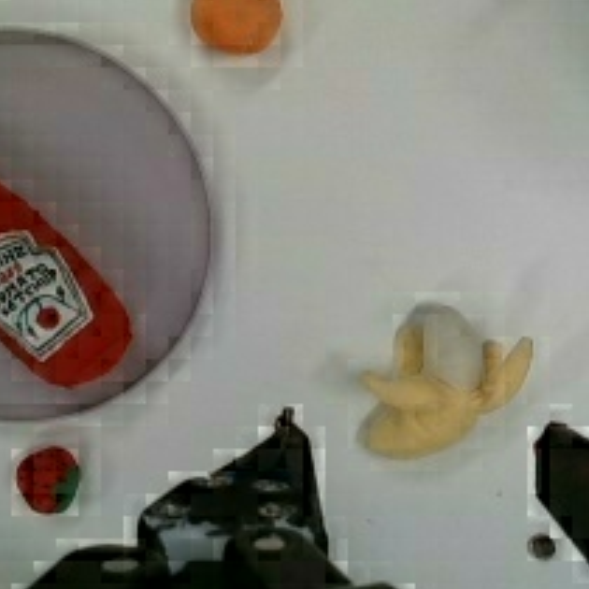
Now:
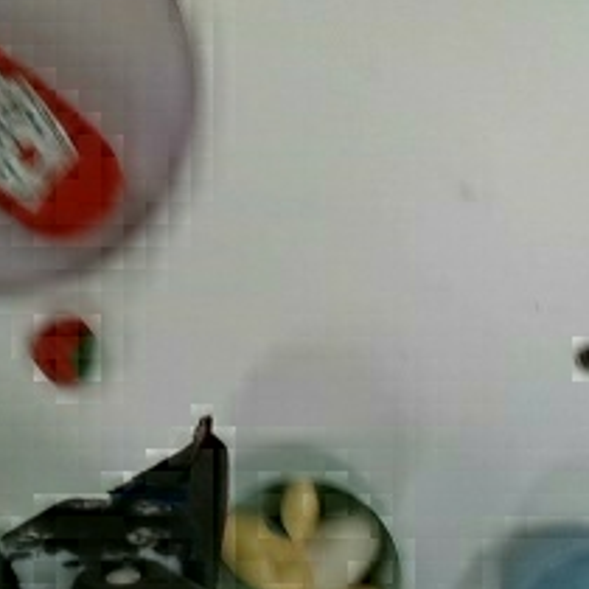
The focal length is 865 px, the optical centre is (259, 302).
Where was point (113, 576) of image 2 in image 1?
on the gripper
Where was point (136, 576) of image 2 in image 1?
on the gripper
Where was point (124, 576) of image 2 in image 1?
on the gripper
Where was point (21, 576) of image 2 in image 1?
on the gripper
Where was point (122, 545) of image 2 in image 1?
on the gripper
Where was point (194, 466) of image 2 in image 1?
on the gripper
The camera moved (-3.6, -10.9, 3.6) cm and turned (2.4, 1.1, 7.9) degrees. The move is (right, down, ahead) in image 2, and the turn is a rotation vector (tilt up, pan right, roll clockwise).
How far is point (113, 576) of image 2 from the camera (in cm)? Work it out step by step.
In image 1: it moves with the camera, so can't triangulate
Depth ~ 10.0 cm
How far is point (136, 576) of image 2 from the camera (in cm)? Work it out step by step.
In image 1: it moves with the camera, so can't triangulate
Depth ~ 10.0 cm
